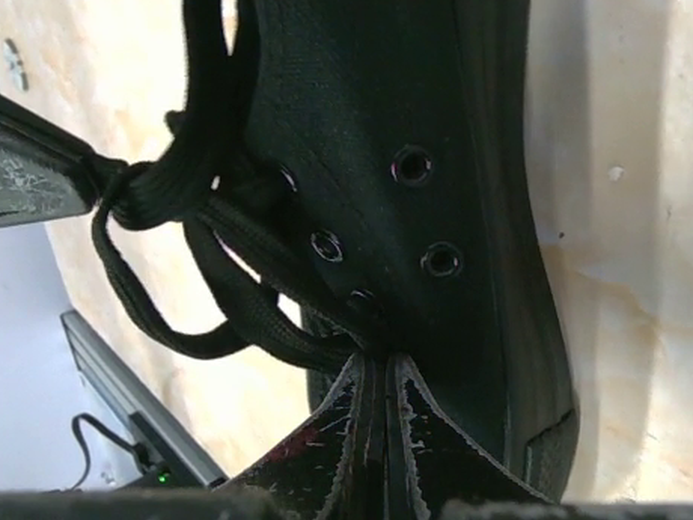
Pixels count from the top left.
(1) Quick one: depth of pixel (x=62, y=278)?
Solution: The distance from the camera to pixel (x=62, y=278) is 702mm.
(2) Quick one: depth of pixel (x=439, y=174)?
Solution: The distance from the camera to pixel (x=439, y=174) is 124mm.
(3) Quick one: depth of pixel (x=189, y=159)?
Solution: The distance from the camera to pixel (x=189, y=159) is 131mm.
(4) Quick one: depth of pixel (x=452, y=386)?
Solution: The distance from the camera to pixel (x=452, y=386) is 144mm.
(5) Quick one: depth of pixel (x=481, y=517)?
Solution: The distance from the camera to pixel (x=481, y=517) is 32mm.
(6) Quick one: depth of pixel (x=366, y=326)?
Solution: The distance from the camera to pixel (x=366, y=326) is 141mm.
